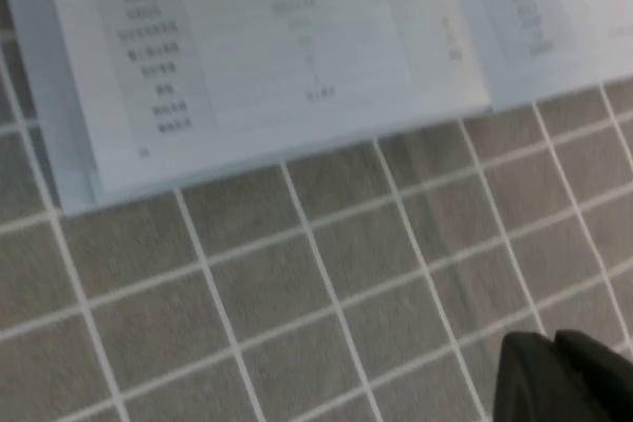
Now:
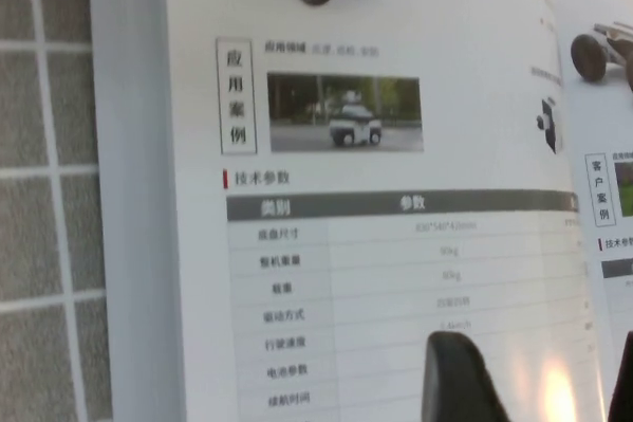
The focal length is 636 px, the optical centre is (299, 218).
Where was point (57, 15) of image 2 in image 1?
out of view
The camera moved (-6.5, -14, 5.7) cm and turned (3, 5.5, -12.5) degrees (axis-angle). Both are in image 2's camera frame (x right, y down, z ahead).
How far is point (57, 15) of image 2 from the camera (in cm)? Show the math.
Match in image 1: out of view, so can't triangulate
Estimated depth ≈ 23.4 cm
